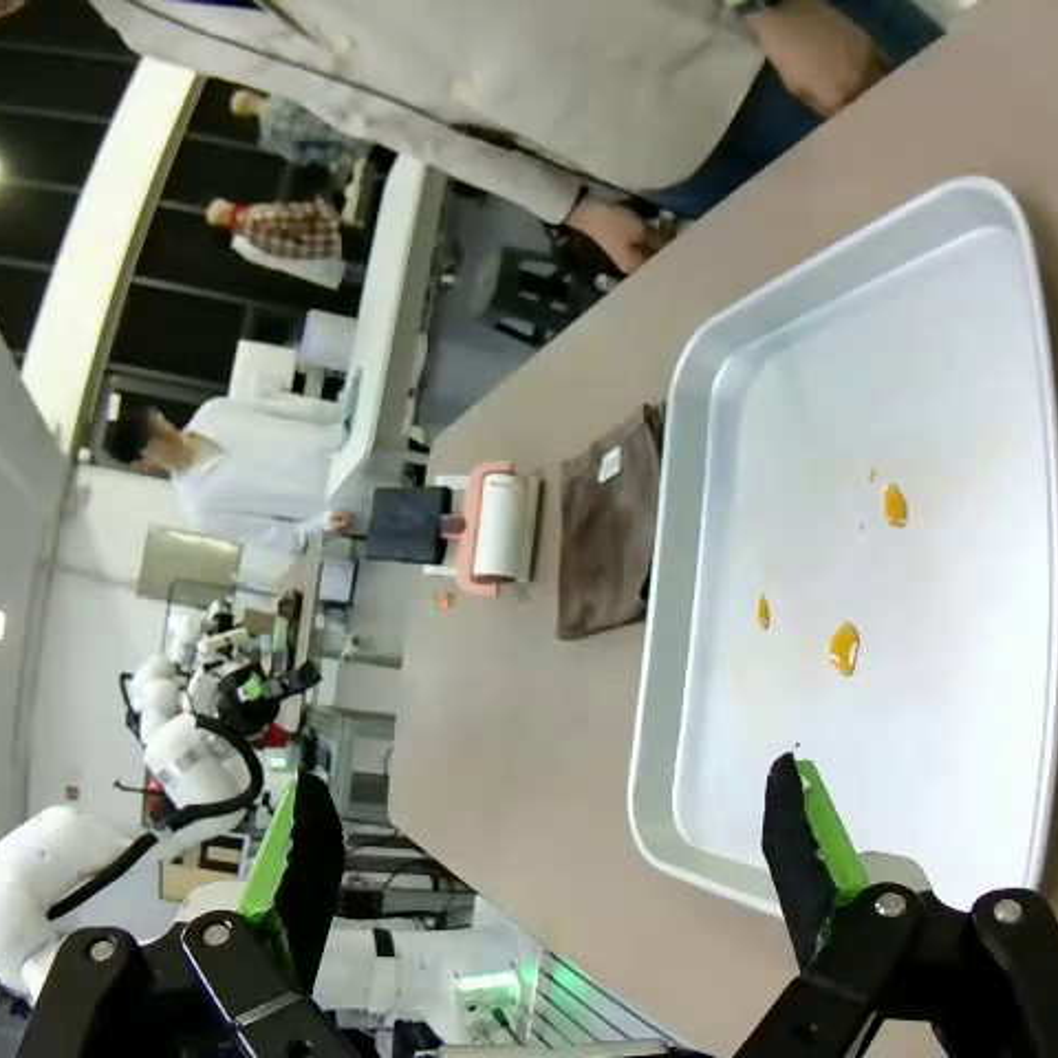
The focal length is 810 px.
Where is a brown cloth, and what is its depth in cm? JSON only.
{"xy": [609, 516], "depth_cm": 64.1}
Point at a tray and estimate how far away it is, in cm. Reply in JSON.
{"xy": [887, 364], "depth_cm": 39.1}
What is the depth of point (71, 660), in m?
5.387
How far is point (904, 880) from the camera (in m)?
0.095
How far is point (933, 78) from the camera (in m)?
0.366
